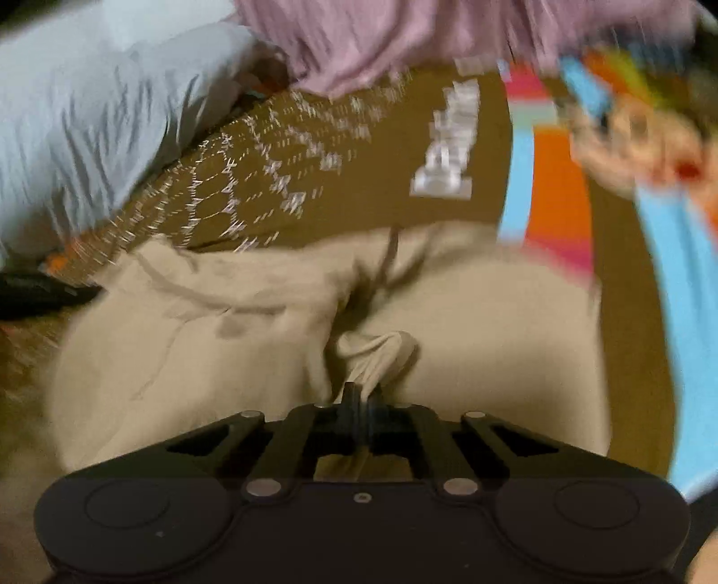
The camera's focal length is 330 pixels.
Say how far the surface at x=416, y=275 is from the surface at x=418, y=195. Give it in cm.
18.3 centimetres
Depth-wise, which is further back, the surface at x=390, y=276 or the surface at x=282, y=240?
the surface at x=282, y=240
Okay, how far behind the surface at x=418, y=195 does the surface at x=238, y=204 sit, in cm?
8.2 centimetres
Out of the surface at x=538, y=155 and the surface at x=416, y=275, which one is the farther away?
the surface at x=538, y=155
How far off is the surface at x=541, y=242 from whoever took this picture, in cm?
25.8 centimetres
